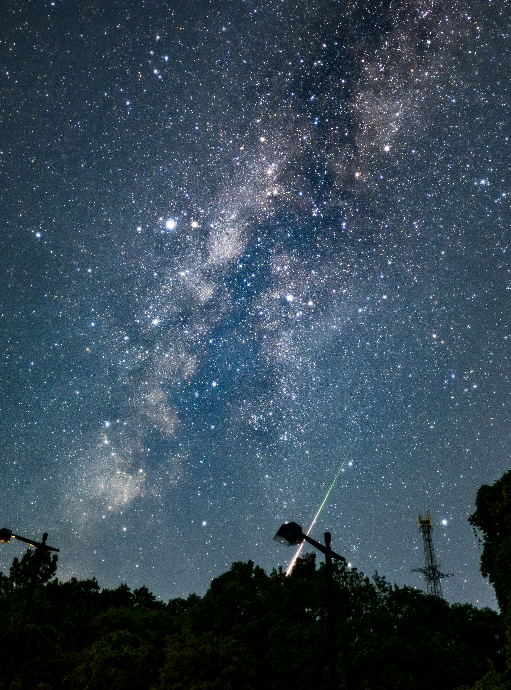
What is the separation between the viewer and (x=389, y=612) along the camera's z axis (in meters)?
25.8

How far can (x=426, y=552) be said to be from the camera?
5849cm

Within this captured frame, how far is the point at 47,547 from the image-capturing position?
13.3m

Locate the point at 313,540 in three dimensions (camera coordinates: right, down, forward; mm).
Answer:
(1074, 3627, 8773)

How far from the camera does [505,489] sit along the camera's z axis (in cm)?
1814

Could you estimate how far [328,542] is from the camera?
31.0 ft

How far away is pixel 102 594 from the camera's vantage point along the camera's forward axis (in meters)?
43.5

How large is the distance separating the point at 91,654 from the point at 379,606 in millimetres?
17628

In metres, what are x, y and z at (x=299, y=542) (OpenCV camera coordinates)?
(0.83, 3.73, 8.94)

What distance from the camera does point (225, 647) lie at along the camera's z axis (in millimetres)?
27160

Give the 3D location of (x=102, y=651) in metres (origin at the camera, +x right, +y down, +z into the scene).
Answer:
(-9.34, 18.78, 28.98)

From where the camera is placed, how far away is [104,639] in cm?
3029

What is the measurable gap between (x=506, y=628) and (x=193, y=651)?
1799 cm

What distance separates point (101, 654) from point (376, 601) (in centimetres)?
1679

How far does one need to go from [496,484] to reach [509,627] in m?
5.17

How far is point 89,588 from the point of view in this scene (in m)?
44.0
